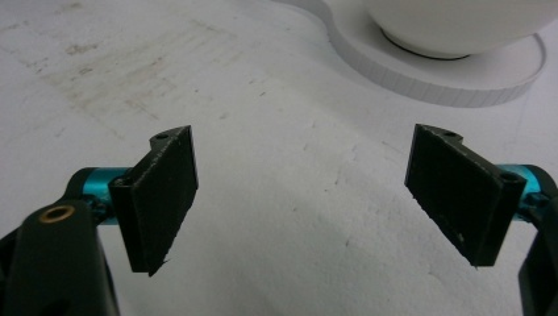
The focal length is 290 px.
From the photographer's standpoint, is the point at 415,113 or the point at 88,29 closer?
the point at 415,113

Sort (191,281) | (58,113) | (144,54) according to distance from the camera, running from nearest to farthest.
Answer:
(191,281) → (58,113) → (144,54)

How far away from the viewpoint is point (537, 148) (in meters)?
0.17

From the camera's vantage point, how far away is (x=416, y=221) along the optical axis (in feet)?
0.45

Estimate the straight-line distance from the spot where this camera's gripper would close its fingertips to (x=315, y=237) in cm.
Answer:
3.7

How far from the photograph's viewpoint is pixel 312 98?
19.1 cm

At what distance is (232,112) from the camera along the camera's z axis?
179 mm

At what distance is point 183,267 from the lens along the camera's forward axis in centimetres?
12.2

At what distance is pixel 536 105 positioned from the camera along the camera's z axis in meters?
0.20

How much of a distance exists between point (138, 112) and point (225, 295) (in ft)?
0.40

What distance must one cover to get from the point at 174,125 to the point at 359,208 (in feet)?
0.38

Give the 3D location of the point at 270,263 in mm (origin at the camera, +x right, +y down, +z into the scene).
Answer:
(-4, 46, 124)

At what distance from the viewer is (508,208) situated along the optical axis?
67 mm

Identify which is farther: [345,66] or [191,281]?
[345,66]

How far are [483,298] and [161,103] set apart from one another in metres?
0.20

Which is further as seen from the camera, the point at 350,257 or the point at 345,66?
the point at 345,66

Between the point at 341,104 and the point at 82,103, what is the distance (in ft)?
0.54

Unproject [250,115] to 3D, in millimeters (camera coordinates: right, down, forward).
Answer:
(-17, -26, 179)

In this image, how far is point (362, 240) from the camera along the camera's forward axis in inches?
5.20

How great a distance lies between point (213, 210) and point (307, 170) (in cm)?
5.3

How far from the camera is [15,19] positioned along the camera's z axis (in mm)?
239

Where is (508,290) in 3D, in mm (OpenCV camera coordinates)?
(98, 56, 121)

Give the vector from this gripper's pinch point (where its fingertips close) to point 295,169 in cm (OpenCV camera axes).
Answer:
(0.0, 0.0, 4.2)

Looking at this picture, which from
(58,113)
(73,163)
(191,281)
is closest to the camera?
(191,281)

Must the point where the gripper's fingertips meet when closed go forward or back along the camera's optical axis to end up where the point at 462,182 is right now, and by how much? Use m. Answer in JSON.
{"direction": "back", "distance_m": 0.034}

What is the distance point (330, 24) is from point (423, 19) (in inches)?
3.32

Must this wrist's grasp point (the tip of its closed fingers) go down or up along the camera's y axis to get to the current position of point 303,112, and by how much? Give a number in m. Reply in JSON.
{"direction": "up", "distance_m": 0.035}
